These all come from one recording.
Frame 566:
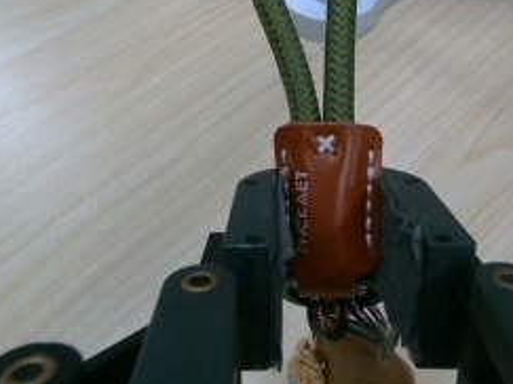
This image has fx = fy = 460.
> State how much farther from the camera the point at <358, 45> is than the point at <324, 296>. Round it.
Estimated 0.16 metres.
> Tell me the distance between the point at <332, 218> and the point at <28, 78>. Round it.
Just about 0.23 metres.
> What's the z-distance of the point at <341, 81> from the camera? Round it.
The camera is 0.09 metres from the point at <341, 81>.
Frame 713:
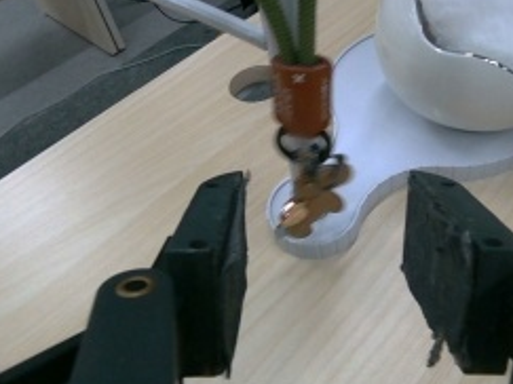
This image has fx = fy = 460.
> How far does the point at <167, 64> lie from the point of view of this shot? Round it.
I'd estimate 1.56 metres.
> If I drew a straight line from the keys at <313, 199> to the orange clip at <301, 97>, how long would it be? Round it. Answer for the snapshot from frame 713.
approx 0.07 metres
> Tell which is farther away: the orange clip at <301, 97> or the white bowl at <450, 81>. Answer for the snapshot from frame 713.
The white bowl, by depth.
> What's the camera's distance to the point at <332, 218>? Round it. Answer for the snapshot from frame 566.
It's 0.09 metres away.
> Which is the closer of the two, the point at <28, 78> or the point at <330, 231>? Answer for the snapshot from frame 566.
Going with the point at <330, 231>.
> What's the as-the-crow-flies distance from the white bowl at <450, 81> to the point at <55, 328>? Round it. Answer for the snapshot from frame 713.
Around 0.27 metres.
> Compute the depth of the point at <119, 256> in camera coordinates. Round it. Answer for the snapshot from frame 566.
0.20 metres, roughly.
